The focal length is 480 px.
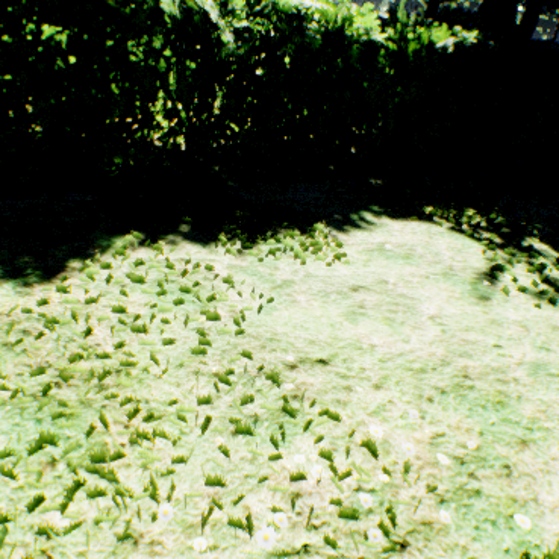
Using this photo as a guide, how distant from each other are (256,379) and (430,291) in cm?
228

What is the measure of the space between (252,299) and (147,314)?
0.85 meters

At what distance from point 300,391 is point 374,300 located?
59.7 inches

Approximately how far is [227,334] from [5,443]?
4.95 ft

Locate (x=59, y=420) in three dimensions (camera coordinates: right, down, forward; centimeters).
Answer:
(-123, 79, 266)

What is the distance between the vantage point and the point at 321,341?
3.57 m

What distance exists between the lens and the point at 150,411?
2.79 m

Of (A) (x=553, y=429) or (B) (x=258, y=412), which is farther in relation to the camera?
(A) (x=553, y=429)

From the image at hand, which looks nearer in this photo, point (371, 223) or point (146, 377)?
point (146, 377)

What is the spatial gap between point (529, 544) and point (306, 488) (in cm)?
114

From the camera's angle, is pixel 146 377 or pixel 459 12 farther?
pixel 459 12

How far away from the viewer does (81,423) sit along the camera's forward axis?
2665mm

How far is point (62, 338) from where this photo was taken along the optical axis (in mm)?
3174

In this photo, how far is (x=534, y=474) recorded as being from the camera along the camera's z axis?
9.51 feet

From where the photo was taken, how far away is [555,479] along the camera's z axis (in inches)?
114

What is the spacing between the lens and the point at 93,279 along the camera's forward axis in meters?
3.63

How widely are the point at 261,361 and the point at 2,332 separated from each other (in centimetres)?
171

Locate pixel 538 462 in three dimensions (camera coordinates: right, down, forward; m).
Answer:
(1.55, 1.11, 2.98)

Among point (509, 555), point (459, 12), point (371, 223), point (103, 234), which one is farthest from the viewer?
point (459, 12)

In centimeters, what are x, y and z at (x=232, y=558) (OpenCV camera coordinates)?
(-21, 124, 214)

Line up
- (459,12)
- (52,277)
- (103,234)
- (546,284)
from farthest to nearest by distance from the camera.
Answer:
(459,12), (546,284), (103,234), (52,277)

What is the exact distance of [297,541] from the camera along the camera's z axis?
2274 mm

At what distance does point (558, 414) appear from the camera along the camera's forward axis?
133 inches
